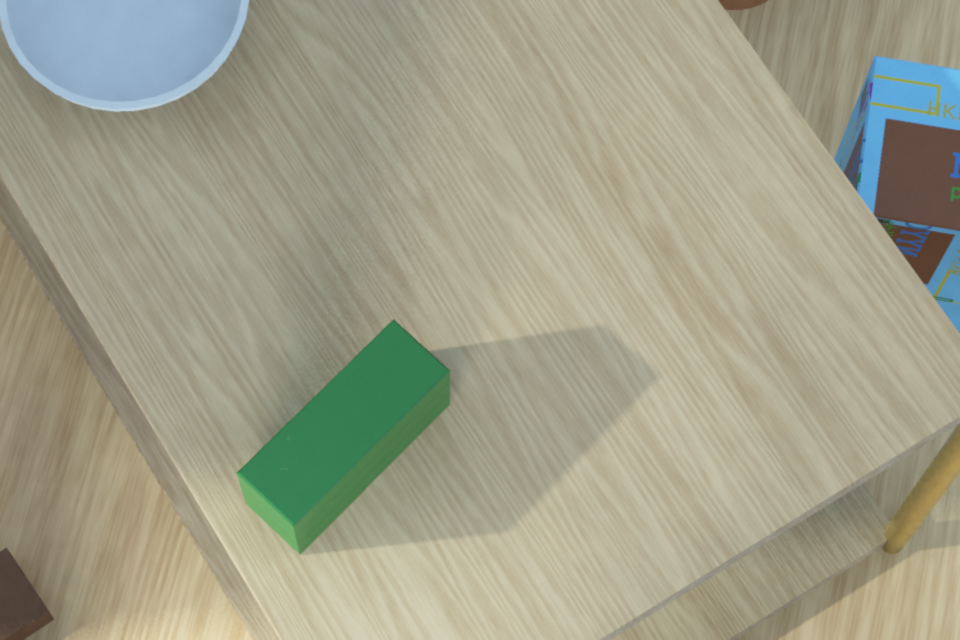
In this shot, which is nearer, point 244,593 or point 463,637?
point 463,637

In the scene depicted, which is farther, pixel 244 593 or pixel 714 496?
pixel 244 593

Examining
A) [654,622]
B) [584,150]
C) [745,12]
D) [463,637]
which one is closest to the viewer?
[463,637]

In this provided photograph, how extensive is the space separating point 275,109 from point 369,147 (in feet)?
0.132

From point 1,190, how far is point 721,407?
0.423 m

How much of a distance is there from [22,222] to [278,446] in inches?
13.86

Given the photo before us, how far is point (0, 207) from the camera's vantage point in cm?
115.4

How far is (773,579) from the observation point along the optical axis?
3.607 ft

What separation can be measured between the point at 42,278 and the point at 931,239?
0.424 m

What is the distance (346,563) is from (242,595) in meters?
0.228

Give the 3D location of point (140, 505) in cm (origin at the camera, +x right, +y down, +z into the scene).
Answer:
(-15.9, 8.7, 112.3)

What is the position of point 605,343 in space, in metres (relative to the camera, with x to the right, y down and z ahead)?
(0.047, 0.009, 0.906)

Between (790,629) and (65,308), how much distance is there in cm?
37.2

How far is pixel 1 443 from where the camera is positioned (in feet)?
3.713

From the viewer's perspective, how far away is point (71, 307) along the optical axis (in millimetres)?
1138

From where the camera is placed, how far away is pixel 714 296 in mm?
913

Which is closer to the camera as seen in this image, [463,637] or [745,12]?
[463,637]

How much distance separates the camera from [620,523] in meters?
0.883

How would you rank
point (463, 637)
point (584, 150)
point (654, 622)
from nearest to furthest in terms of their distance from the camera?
point (463, 637) → point (584, 150) → point (654, 622)

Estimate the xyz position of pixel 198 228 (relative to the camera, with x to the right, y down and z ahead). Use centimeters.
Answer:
(-10.8, -3.5, 91.9)

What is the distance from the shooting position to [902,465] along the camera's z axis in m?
1.134

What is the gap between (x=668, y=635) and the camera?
109.0 cm

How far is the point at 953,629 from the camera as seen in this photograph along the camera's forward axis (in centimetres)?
110.9
